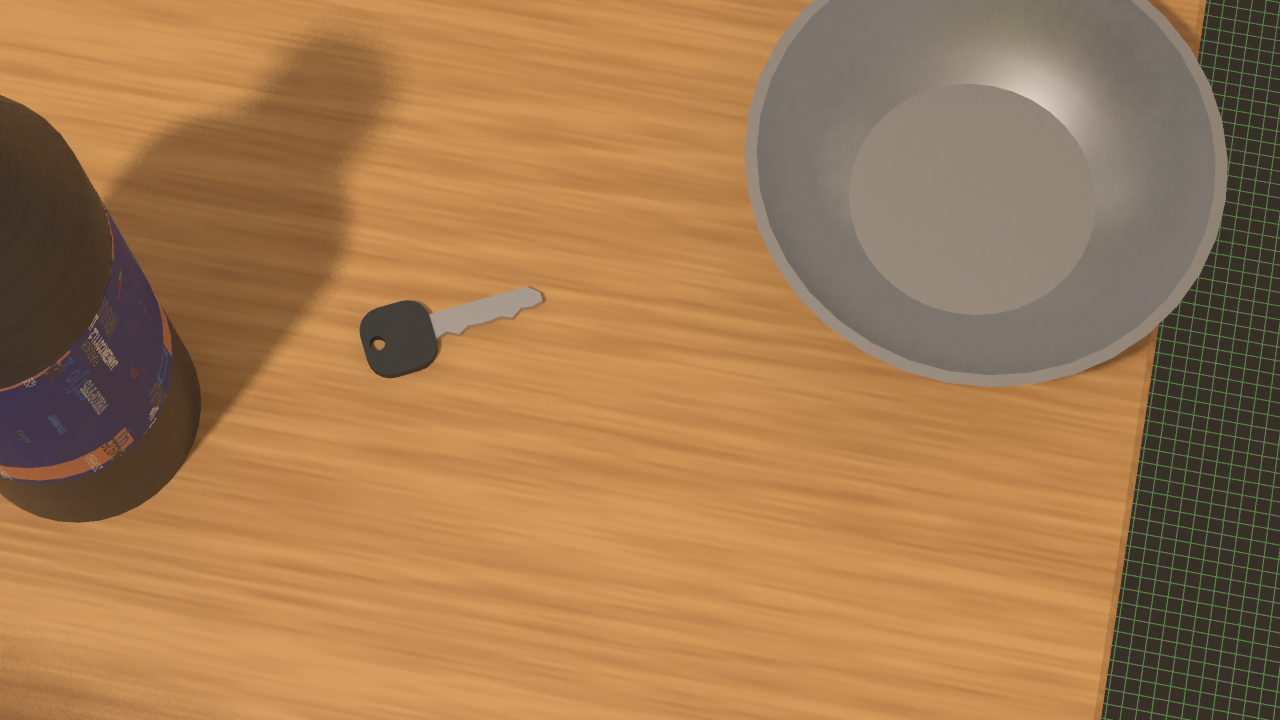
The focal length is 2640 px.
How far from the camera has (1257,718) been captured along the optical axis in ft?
4.928

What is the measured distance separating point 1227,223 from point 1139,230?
944 millimetres

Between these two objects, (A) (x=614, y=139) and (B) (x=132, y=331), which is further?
(A) (x=614, y=139)

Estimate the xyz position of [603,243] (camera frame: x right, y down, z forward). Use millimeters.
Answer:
(-9, -30, 688)

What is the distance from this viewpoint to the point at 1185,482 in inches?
60.75

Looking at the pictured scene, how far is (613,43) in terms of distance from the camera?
705mm

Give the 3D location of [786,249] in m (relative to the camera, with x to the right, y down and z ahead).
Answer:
(0.036, -0.027, 0.656)

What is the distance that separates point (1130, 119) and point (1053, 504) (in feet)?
0.335

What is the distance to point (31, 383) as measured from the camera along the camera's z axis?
56.1 centimetres

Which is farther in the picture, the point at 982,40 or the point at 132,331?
the point at 982,40

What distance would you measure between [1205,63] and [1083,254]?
0.979 m

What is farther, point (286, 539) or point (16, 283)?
point (286, 539)

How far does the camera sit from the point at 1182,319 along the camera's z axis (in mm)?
1572

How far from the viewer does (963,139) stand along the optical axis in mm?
692

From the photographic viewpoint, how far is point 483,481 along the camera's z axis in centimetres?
67.0

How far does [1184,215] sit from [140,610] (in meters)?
0.280

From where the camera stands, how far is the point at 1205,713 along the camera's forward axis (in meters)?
1.503

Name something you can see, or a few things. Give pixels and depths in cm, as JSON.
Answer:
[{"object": "key", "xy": [424, 329], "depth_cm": 67.8}]
